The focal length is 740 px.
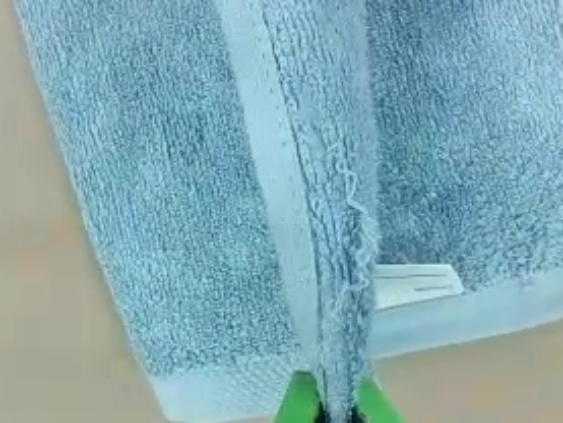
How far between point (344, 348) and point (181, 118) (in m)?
0.115

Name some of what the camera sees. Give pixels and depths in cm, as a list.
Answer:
- small white label (415, 279): 23.8 cm

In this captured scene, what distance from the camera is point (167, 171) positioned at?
236 millimetres

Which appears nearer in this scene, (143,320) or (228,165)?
(228,165)

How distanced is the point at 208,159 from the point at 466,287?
94 mm

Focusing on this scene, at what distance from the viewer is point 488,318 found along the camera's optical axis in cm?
24.1

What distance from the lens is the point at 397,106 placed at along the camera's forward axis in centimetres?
22.0

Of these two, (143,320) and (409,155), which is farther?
(143,320)

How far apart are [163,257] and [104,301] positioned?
0.030m

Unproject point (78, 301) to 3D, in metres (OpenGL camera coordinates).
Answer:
(-0.073, -0.032, -0.258)

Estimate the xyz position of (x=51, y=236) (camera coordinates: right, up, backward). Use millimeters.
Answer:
(-80, -9, -250)

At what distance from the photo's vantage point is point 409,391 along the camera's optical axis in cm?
25.5

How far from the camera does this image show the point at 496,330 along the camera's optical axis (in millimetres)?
243

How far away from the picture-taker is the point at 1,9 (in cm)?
22.4

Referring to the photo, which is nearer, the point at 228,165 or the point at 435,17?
the point at 435,17

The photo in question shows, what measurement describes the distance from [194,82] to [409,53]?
2.61 inches

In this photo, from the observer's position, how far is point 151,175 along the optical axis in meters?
0.237

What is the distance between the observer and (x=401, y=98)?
0.219m
